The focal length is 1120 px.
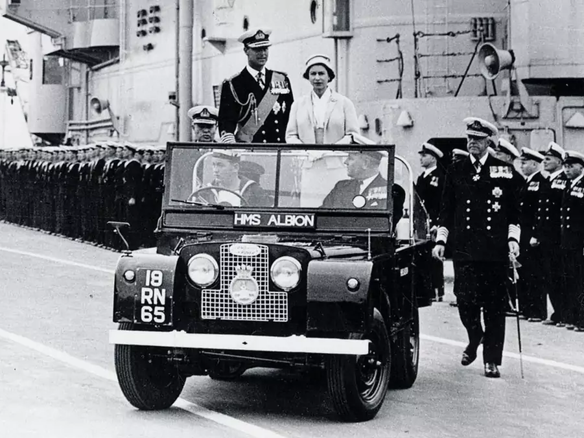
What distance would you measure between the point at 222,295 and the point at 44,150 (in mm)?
18221

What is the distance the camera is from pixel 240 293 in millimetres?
6393

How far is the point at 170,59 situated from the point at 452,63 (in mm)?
11831

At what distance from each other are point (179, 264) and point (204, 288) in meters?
0.20

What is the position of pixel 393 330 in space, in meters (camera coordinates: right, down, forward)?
(0.65, 0.71, 7.18)

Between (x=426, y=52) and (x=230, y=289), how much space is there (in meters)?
11.0

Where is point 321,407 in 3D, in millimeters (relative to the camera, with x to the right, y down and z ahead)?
(185, 1166, 6966)

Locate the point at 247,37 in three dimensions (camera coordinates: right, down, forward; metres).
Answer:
(-0.32, -1.29, 8.02)

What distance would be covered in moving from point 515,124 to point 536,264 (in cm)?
373

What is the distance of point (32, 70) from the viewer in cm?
3770

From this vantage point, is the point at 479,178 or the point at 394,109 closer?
the point at 479,178

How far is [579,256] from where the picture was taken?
1128cm

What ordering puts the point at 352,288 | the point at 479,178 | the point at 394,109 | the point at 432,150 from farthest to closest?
the point at 394,109 > the point at 432,150 > the point at 479,178 > the point at 352,288

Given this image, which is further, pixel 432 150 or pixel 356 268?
pixel 432 150

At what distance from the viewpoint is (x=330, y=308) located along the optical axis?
6.18m

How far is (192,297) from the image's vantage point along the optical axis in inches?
255

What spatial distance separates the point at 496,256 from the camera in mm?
8251

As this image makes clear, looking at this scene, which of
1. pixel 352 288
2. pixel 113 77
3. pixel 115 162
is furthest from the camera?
pixel 113 77

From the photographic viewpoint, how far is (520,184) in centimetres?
849

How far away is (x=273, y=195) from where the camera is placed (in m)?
7.06

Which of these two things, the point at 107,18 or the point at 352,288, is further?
the point at 107,18

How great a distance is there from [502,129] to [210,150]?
8548 millimetres

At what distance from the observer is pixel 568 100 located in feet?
48.8
